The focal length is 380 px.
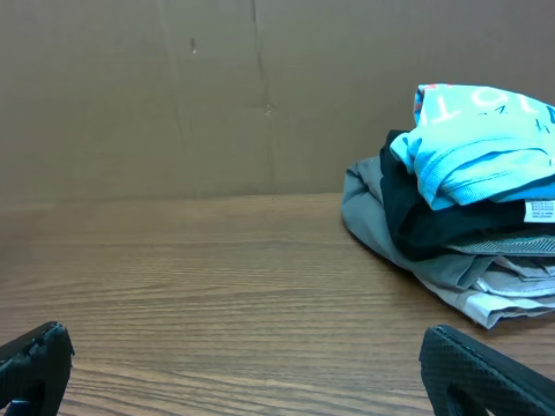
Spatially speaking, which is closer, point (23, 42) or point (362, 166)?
point (362, 166)

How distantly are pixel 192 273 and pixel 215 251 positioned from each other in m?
0.052

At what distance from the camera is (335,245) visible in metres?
0.487

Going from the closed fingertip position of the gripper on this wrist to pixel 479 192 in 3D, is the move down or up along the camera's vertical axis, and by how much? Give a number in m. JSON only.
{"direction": "up", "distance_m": 0.047}

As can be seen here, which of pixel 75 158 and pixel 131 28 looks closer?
pixel 131 28

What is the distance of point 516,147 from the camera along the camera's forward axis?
1.113 feet

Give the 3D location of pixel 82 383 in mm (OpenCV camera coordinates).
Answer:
(-172, 155, 316)

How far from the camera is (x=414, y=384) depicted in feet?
0.975

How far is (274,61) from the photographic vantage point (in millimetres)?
569

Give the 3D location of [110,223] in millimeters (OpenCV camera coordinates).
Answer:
(-281, 26, 608)

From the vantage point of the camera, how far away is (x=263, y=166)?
2.121 feet

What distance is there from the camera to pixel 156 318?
386mm

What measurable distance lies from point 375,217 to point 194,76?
35.9 centimetres

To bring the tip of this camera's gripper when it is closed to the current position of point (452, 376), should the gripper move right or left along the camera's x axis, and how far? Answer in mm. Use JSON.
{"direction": "right", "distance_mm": 46}

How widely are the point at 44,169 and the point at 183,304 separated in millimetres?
493

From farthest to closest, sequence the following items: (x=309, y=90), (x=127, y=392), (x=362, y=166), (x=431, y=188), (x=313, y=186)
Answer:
(x=313, y=186) → (x=309, y=90) → (x=362, y=166) → (x=431, y=188) → (x=127, y=392)

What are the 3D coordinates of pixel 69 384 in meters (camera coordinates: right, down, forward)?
(-0.183, 0.156, 0.315)

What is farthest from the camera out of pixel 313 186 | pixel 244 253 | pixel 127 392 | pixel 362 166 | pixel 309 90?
pixel 313 186

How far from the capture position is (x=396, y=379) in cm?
30.1

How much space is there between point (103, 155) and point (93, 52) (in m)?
0.178

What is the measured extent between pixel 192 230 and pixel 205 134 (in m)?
0.174

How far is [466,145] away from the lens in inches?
13.42

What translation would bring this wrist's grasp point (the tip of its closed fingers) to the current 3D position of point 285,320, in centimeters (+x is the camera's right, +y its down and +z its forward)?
(1.5, 7.6, 27.5)

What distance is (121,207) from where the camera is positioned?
0.666 m

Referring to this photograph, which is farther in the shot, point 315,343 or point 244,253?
point 244,253

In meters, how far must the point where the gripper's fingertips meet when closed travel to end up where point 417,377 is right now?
0.258

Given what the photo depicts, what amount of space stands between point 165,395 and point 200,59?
476 millimetres
